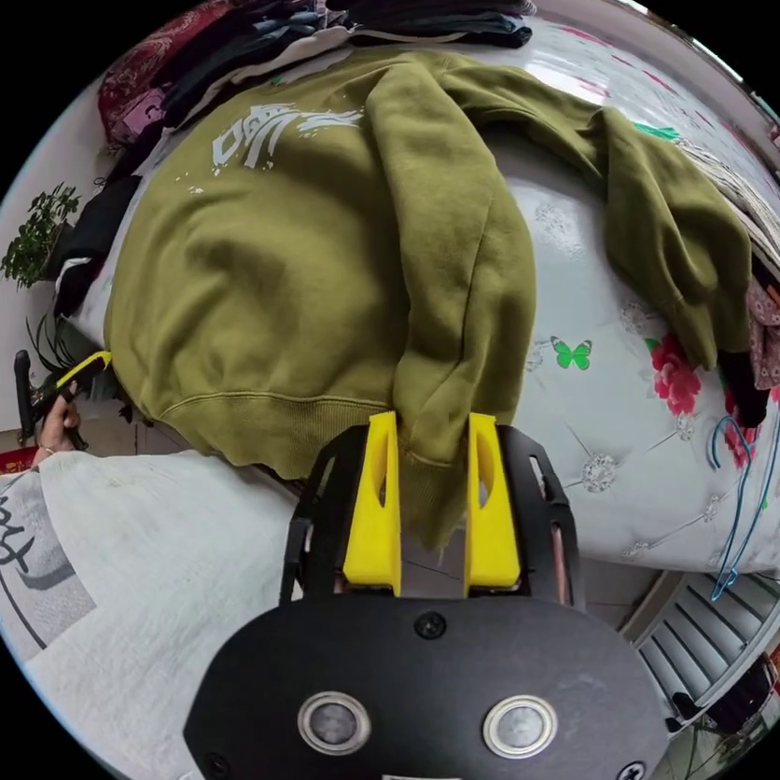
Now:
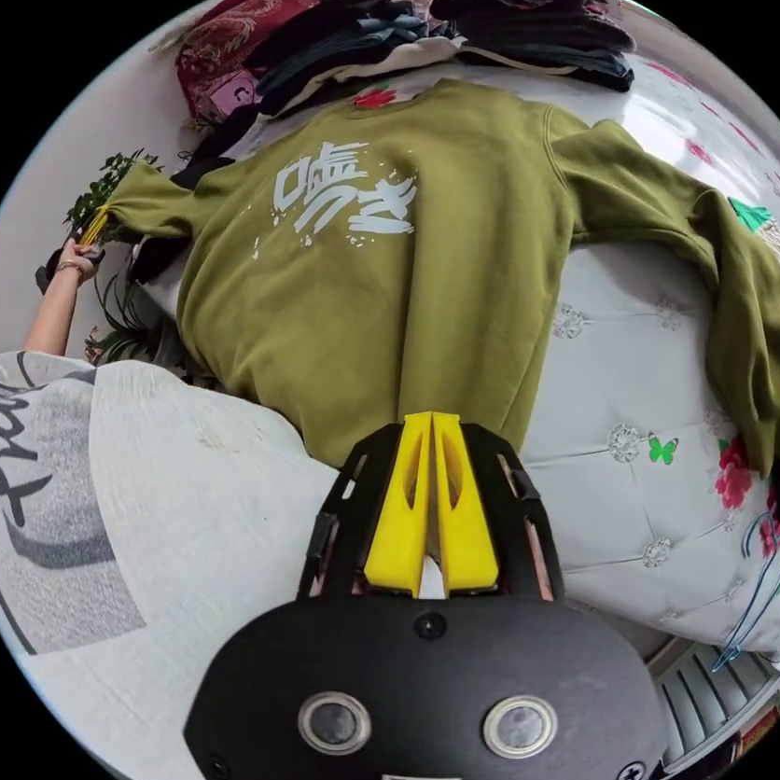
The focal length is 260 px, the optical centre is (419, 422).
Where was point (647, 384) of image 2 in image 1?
[538, 286]
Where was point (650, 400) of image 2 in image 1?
[545, 302]
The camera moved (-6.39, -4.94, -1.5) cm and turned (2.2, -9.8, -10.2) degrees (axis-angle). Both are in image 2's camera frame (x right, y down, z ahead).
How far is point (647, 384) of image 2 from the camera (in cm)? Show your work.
In image 1: (538, 286)
Lens distortion: too large to triangulate
Estimated depth ≈ 18.4 cm
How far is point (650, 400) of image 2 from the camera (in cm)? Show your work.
In image 1: (545, 302)
Lens distortion: too large to triangulate
Estimated depth ≈ 18.4 cm
